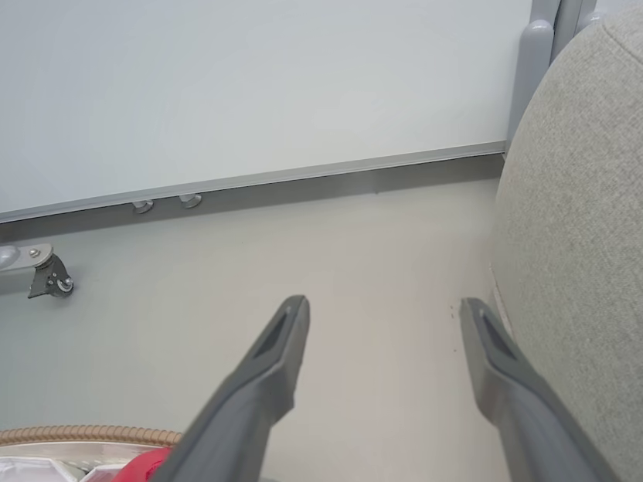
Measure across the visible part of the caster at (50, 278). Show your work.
Real span: about 5.9 cm
Opposite edges: (50, 256), (51, 294)
Span in the image = sqrt((51 - 50)^2 + (294 - 256)^2) = 38 px
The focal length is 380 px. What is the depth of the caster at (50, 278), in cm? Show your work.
Distance = focal length * real span / span in the image = 380 * 5.9 / 38 = 59.0 cm
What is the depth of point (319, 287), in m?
0.535
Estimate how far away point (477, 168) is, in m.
0.650
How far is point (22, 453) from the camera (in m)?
0.303
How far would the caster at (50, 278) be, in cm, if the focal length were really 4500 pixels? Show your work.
Distance = focal length * real span / span in the image = 4500 * 5.9 / 38 = 698.7 cm
